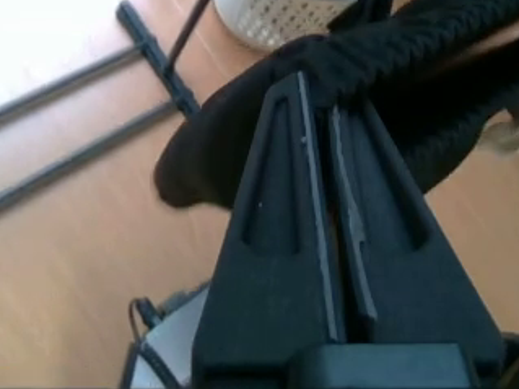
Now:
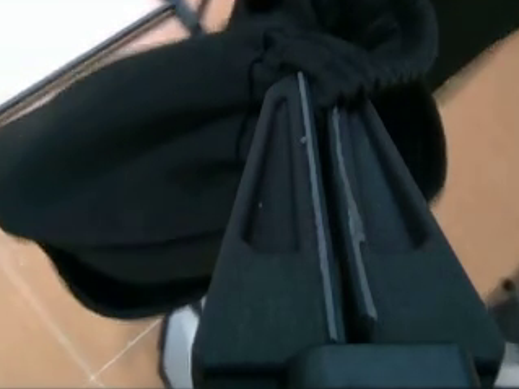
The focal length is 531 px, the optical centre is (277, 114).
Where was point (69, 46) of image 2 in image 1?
[26, 79]
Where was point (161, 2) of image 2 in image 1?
[130, 42]
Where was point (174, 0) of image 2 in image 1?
[145, 41]
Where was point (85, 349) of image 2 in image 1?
out of view
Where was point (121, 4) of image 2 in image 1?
[87, 41]
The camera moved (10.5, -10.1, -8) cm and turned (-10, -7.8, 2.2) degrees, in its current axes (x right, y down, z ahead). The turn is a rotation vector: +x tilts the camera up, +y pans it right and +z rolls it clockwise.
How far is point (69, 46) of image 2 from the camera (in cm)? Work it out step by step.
In image 1: (26, 79)
Lens distortion: small
With the camera's turn undone = (26, 79) rotated by (10, 7.8, -2.2) degrees = (102, -4)
Shift in y = -4 − 46 = -50 px
Pixels from centre = -4 − 114 = -118 px
Depth = (focal length × move down − pixels from centre × move ahead) ÷ shift = (531 × (-10.1) − (-118) × (-8)) ÷ (-50) = (-5363.1 − 944) ÷ (-50) = -6307.1 ÷ (-50) = 126.1 cm
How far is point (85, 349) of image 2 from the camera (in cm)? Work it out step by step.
In image 1: out of view, so can't triangulate
Estimated depth ≈ 114.6 cm
